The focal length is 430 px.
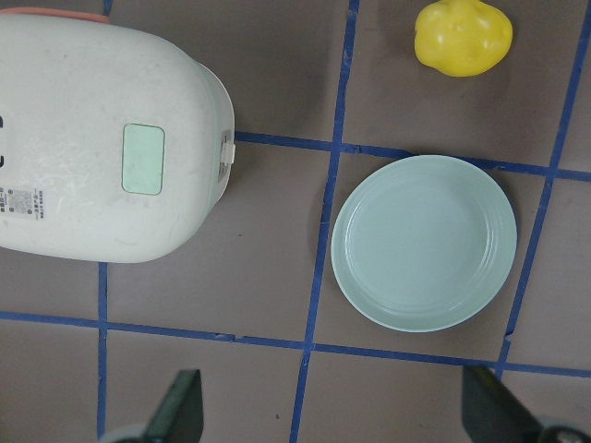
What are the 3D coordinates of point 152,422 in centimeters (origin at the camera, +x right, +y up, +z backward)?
(-3.9, -5.4, -11.3)

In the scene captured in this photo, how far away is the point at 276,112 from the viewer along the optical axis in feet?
1.463

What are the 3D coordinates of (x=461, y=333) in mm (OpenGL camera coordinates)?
(190, -137, -507)

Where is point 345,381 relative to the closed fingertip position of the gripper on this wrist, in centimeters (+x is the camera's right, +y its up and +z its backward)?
(4.4, -14.0, -36.4)

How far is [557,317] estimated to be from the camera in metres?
0.501

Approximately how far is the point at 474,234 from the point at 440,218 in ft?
0.142

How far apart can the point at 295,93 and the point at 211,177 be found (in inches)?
7.05

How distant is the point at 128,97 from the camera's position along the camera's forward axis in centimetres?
26.5

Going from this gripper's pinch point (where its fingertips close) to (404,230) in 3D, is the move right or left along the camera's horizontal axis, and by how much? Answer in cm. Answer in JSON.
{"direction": "right", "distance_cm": 10.3}

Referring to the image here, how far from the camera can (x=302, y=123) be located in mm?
449

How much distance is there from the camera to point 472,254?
0.476m

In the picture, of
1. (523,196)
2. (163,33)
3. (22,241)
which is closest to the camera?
(22,241)

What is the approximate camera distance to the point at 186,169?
0.922ft

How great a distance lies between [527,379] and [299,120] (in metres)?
0.418

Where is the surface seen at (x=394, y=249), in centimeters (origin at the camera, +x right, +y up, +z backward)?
(10.4, -3.5, -47.4)

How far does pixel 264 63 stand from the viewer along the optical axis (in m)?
0.434

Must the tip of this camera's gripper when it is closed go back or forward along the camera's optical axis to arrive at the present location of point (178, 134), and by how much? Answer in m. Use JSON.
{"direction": "forward", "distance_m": 0.114}

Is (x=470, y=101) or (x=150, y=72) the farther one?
(x=470, y=101)

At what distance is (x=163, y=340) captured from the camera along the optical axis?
0.510m

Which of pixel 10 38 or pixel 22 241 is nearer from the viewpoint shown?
pixel 10 38

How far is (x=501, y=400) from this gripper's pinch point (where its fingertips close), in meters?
0.061

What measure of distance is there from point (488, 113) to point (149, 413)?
1.742 feet

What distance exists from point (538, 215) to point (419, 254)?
0.138 meters

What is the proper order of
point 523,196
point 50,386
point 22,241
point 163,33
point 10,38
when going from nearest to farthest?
point 10,38, point 22,241, point 163,33, point 523,196, point 50,386

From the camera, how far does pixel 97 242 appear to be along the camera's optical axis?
0.288m

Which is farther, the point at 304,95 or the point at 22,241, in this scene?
the point at 304,95

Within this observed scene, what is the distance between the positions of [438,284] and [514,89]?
0.224 meters
